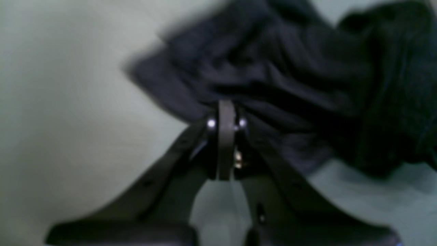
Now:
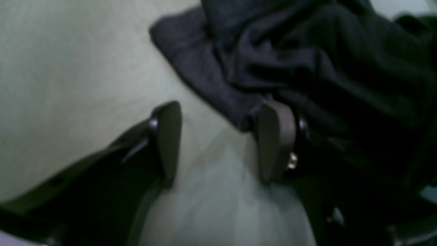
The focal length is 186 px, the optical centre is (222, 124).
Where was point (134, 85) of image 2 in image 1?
[123, 118]
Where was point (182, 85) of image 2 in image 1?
[163, 112]
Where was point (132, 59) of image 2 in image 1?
[119, 97]
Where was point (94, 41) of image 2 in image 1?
[86, 88]
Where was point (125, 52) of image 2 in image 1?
[112, 93]
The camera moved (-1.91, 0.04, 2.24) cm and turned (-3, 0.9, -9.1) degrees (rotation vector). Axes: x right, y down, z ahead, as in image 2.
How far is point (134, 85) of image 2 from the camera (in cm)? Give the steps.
Same point in image 1: (123, 118)
Lens distortion: small
Without the rotation = (123, 118) rotated by (3, -0.9, 9.1) degrees = (122, 92)
Parallax in x = 122 - 134 = -12 px
Pixels from centre = 122 - 222 = -100 px
Depth = (focal length * move right - pixels from centre * move ahead) / parallax = (186 * (-1.91) - (-100) * 2.24) / (-12) = (-355.26 - (-224)) / (-12) = -131.26 / (-12) = 10.9 cm
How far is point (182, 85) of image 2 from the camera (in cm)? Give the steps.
Same point in image 1: (163, 112)
Lens distortion: small
Without the rotation = (163, 112) rotated by (3, -0.9, 9.1) degrees = (163, 93)
Parallax in x = 163 - 182 = -19 px
Pixels from centre = 163 - 222 = -59 px
Depth = (focal length * move right - pixels from centre * move ahead) / parallax = (186 * (-1.91) - (-59) * 2.24) / (-19) = (-355.26 - (-132.16)) / (-19) = -223.1 / (-19) = 11.7 cm
